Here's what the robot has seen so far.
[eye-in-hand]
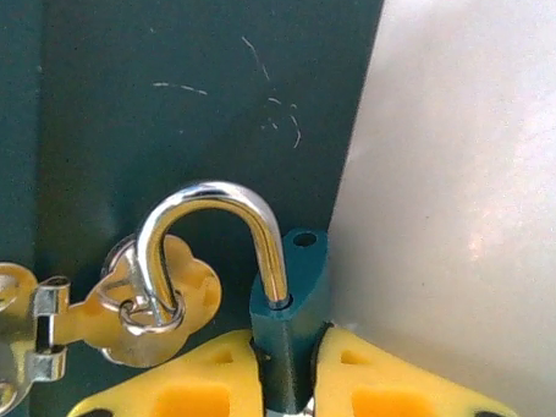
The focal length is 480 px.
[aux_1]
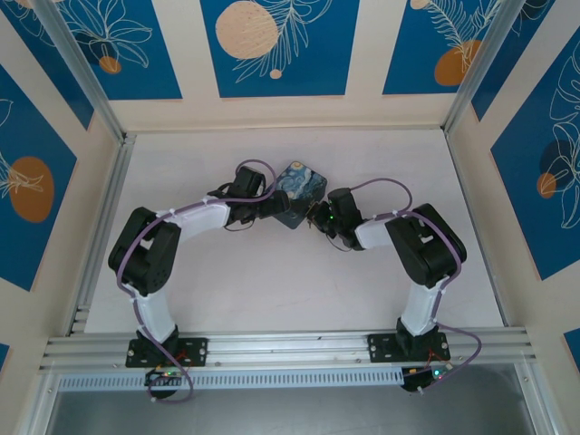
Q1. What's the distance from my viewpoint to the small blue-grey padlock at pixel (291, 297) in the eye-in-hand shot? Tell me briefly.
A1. Maybe 0.084 m.

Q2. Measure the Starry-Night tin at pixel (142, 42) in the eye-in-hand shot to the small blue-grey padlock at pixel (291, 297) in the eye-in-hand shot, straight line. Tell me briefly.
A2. Approximately 0.049 m.

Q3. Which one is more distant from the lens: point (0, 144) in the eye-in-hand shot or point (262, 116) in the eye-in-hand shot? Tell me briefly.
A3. Point (262, 116) in the eye-in-hand shot, it's more distant.

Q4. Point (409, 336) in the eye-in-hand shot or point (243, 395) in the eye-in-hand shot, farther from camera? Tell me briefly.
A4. Point (409, 336) in the eye-in-hand shot is further away.

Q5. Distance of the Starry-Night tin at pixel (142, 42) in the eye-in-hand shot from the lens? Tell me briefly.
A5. The camera is 0.074 m from the Starry-Night tin at pixel (142, 42) in the eye-in-hand shot.

